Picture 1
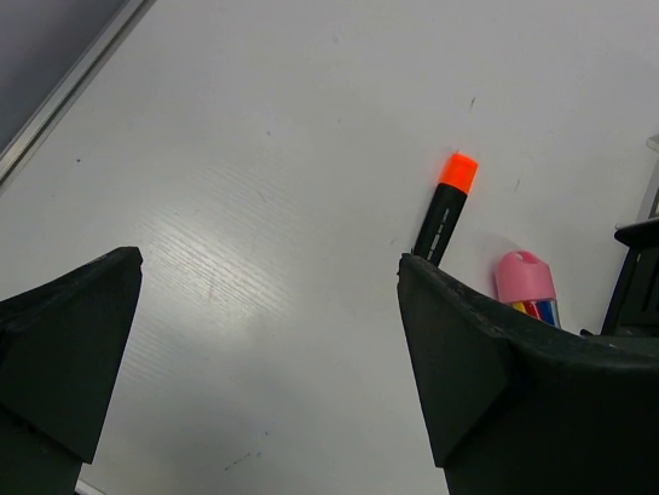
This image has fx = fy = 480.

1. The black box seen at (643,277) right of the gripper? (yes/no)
Yes.
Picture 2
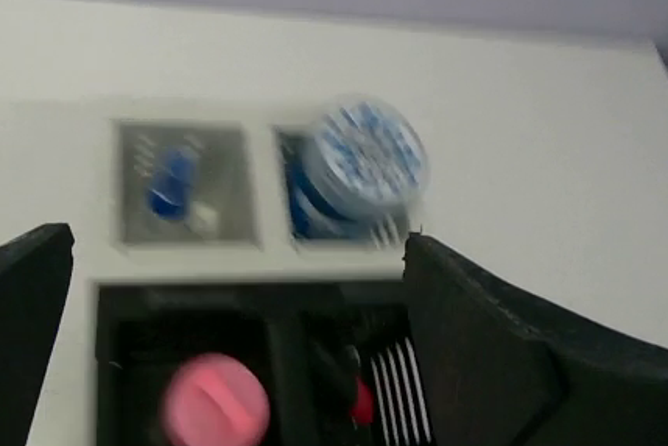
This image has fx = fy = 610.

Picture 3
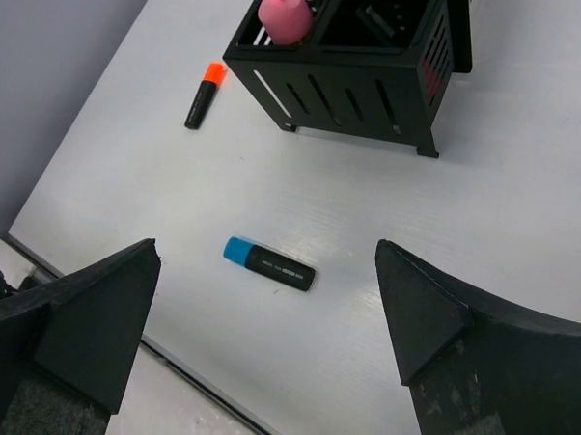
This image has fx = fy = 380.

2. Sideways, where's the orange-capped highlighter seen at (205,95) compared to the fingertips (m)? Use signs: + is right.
-0.104
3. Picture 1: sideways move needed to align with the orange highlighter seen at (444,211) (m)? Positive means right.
+0.139
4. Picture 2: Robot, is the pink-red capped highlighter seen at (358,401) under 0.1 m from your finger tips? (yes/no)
No.
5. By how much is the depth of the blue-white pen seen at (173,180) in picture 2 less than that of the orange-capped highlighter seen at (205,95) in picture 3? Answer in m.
0.222
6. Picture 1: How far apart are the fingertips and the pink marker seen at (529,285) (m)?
0.299
